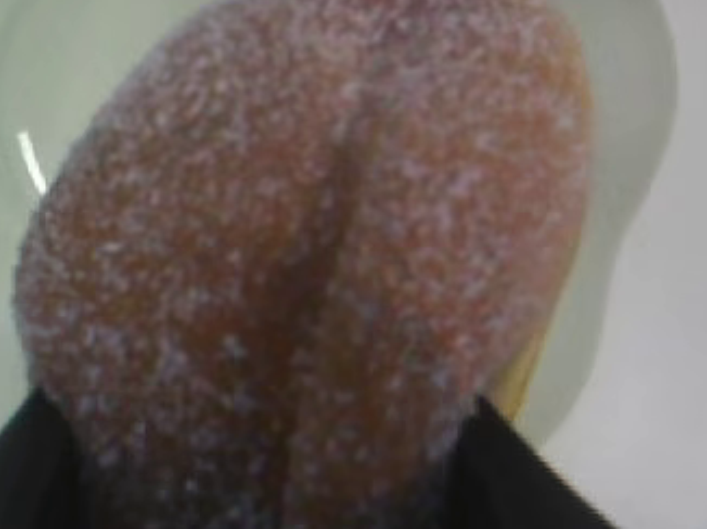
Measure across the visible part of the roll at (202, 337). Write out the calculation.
True size ≈ 5.1 cm
Endpoints: (22, 337), (534, 337)
Size in pixels = 534 - 22 = 512 px
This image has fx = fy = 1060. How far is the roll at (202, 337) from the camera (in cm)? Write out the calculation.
Depth = focal length * true size / size in pixels = 1060 * 5.1 / 512 = 10.6 cm
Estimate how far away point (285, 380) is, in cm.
9.6
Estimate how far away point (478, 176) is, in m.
0.102
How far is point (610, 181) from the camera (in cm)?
27.8
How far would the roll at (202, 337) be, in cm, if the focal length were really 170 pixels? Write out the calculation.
Depth = focal length * true size / size in pixels = 170 * 5.1 / 512 = 1.7 cm
